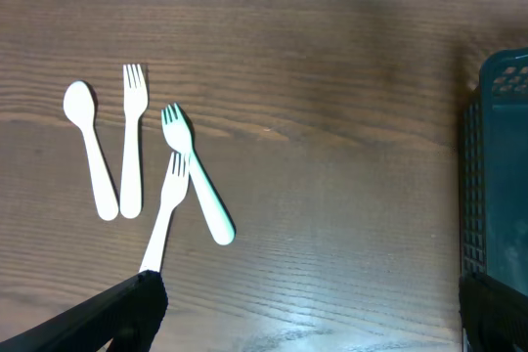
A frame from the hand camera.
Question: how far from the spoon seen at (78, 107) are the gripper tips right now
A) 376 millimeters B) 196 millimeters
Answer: A) 376 millimeters

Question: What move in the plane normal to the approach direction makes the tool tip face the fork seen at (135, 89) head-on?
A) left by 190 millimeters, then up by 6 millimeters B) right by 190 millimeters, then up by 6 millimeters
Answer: A) left by 190 millimeters, then up by 6 millimeters

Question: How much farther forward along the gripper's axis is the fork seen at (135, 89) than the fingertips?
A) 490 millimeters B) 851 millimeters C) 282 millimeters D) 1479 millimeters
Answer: C) 282 millimeters

